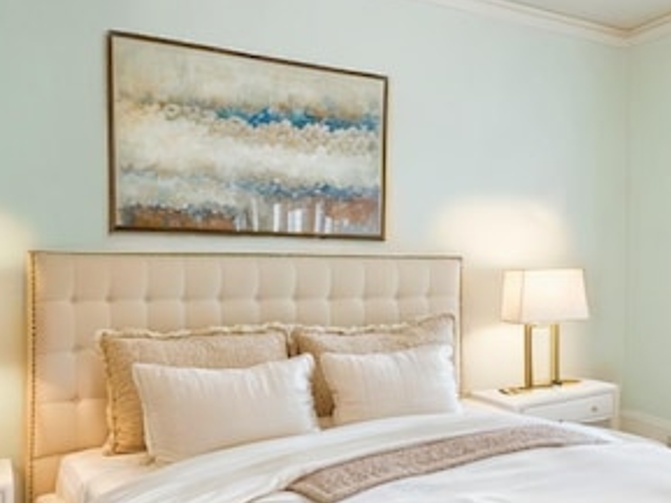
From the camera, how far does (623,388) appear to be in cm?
426

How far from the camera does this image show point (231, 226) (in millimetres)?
3288

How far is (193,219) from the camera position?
3.23m

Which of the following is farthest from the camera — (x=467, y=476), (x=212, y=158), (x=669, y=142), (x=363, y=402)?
(x=669, y=142)

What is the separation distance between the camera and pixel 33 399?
2904mm

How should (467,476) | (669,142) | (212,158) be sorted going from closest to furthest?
1. (467,476)
2. (212,158)
3. (669,142)

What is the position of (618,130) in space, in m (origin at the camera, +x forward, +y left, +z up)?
(4.26, -1.78, 0.77)

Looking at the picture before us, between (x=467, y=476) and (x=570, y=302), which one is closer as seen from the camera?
(x=467, y=476)

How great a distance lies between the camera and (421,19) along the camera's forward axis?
3.73 m

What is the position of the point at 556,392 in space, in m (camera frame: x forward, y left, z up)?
(3.54, -1.16, -0.74)

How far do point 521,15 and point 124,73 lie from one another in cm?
212

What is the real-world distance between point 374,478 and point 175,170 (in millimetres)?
1757

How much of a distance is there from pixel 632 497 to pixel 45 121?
2.55 metres

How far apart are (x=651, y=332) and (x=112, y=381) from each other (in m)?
3.00

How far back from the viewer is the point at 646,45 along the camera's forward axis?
13.6 ft

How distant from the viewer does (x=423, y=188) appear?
370 cm

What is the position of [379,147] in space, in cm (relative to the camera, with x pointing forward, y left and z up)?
(357, -24, 51)

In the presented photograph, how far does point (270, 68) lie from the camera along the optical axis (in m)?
3.38

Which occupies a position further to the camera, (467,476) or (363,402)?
(363,402)

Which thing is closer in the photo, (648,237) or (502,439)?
(502,439)

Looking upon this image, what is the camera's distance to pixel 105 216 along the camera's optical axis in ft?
10.3

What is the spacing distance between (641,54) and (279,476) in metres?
3.51

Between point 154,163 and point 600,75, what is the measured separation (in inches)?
105
